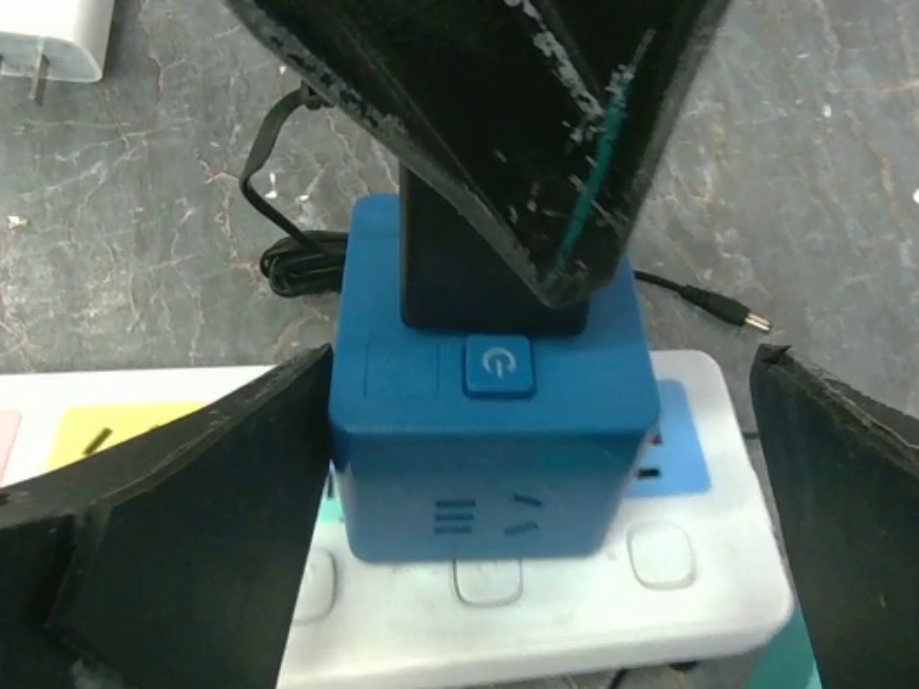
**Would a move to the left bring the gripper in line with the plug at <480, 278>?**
Yes.

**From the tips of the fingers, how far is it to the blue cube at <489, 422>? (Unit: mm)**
~25 mm.

